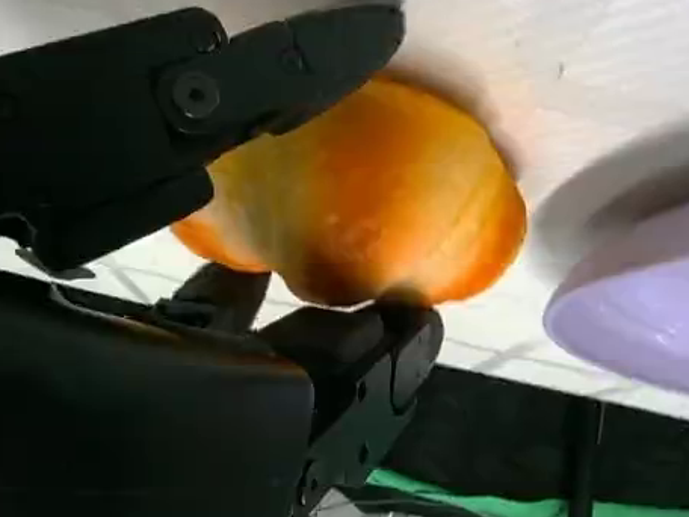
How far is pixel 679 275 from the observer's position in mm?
205

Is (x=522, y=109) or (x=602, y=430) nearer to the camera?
(x=522, y=109)

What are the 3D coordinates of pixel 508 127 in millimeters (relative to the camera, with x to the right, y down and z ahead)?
(41, -33, 147)

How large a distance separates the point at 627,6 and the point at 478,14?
0.026 metres

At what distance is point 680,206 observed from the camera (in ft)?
0.493

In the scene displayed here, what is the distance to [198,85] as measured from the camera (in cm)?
7.8

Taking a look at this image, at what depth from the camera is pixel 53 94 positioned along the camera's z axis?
0.068m

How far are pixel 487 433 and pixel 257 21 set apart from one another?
2.169ft

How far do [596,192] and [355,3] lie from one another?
0.092m

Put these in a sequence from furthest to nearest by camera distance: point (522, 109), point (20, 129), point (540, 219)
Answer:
point (540, 219) → point (522, 109) → point (20, 129)

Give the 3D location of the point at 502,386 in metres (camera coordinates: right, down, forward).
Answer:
(0.189, 0.153, 0.731)

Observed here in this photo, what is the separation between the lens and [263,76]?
8.4 cm

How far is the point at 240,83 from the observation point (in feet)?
0.269

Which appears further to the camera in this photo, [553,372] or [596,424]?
[596,424]

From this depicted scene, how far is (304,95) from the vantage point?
8.8cm

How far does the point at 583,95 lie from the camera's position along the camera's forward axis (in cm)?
12.9

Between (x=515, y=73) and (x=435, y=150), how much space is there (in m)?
0.027

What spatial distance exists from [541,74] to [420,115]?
0.029 metres

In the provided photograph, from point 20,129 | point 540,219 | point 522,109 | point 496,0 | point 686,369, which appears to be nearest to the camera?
point 20,129

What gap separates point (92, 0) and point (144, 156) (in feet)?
0.266

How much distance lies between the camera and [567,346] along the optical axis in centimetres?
22.6

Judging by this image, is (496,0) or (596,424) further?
(596,424)

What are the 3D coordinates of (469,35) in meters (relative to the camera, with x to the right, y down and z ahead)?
(0.025, -0.045, 0.119)
